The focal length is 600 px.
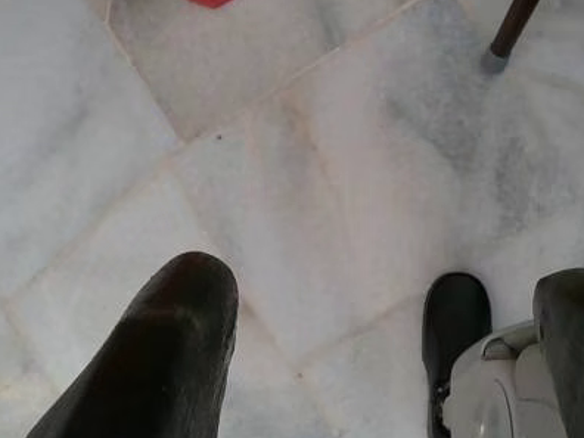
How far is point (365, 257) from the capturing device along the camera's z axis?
2.092 ft

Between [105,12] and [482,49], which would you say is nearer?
[482,49]

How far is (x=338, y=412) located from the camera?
63.3 cm

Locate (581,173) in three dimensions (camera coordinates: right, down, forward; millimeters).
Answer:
(302, -48, 602)

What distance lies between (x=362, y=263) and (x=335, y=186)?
0.288 ft

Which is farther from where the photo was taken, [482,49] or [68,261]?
[68,261]

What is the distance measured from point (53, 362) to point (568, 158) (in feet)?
2.015

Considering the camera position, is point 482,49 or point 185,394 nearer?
point 185,394

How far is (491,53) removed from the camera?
0.624m

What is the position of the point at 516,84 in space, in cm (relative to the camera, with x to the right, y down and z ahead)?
(23.6, -14.1, 61.8)

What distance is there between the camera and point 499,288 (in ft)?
2.005

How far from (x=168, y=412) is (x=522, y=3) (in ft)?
1.811

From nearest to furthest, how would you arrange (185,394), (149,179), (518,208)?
(185,394), (518,208), (149,179)

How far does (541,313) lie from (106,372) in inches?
2.78

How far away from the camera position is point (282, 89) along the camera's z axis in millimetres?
662

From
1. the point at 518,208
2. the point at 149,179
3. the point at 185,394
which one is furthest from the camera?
the point at 149,179

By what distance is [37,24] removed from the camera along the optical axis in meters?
0.719

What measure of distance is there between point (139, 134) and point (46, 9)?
18.4cm

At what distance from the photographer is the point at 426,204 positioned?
629 mm

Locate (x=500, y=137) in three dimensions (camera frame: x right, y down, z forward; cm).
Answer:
(22.0, -8.6, 61.9)

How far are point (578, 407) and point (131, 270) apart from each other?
64.2 cm

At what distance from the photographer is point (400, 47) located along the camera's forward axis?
64.1 centimetres

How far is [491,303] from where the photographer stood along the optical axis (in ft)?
2.006
